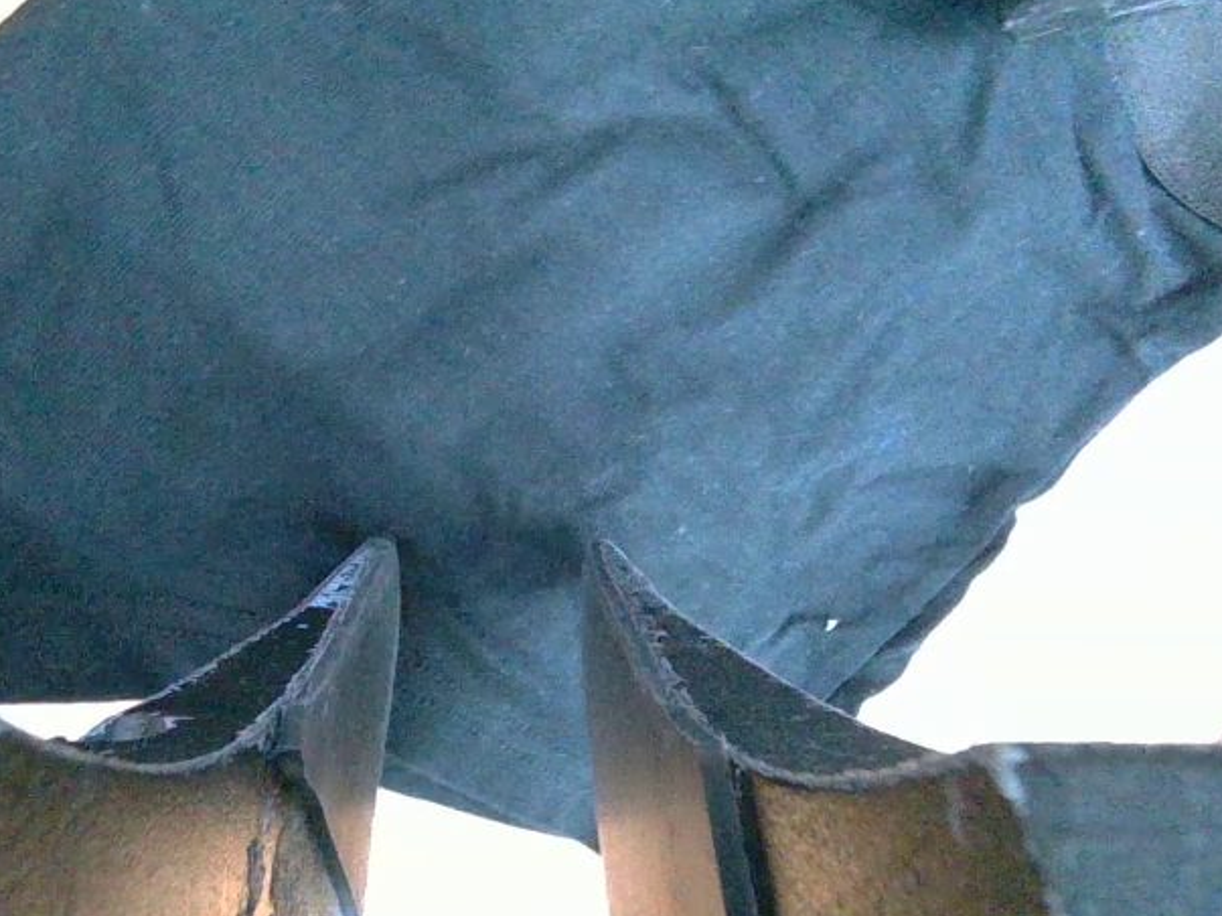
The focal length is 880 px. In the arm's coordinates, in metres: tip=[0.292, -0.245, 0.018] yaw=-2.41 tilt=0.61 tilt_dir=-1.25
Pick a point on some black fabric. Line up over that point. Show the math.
Black fabric: at (497, 262)
Where the gripper would land: (490, 556)
Gap right in the image ≈ 0.000 m
Gap up in the image ≈ 0.050 m
Image right, in the arm's axes = (cos(yaw), sin(yaw)) = (cos(-2.41), sin(-2.41)) = (-0.744, -0.668)
Image up, in the arm's axes = (-sin(yaw), cos(yaw)) = (0.668, -0.744)
Move = gap right × image right + gap up × image up = 0.000 × (-0.744, -0.668) + 0.050 × (0.668, -0.744) = (0.033, -0.037) m
Target = tip + move = (0.292, -0.245) + (0.033, -0.037) = (0.325, -0.282) m
Distance to move = √(0.033² + (-0.037)²) = 0.050 m
Lined up before the move (within 0.02 m)? 0.050 ≥ 0.02, so no
